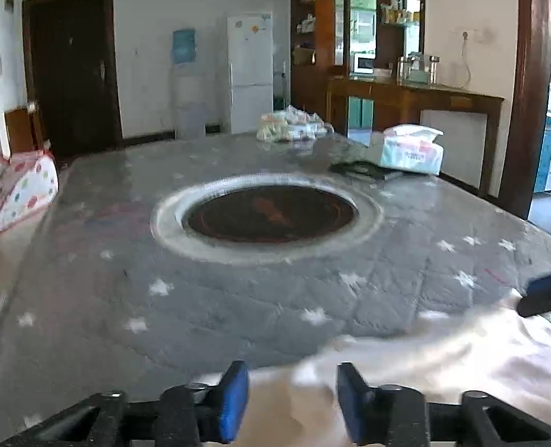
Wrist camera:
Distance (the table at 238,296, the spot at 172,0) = 4407 mm
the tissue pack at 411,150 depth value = 661 mm
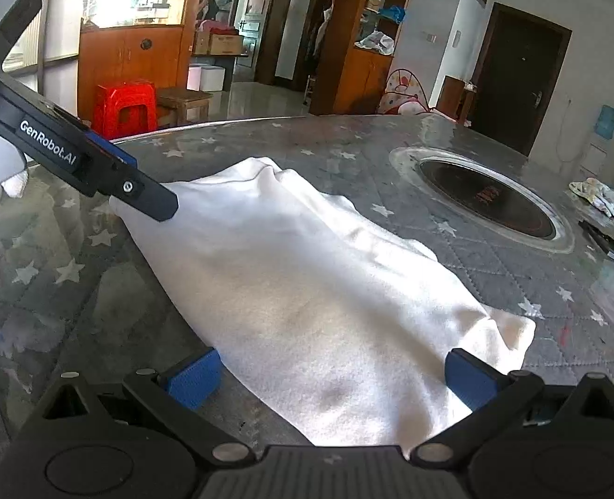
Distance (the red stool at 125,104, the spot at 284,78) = 3423 mm
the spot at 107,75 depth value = 1566 mm
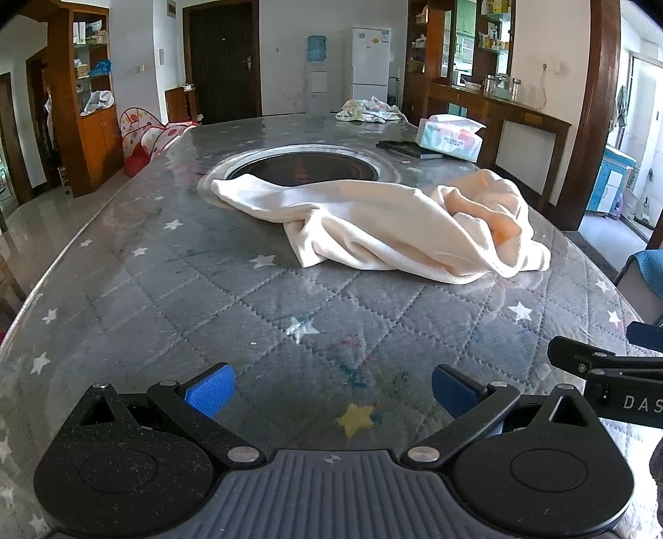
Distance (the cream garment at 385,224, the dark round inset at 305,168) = 275 mm
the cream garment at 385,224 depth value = 265 mm
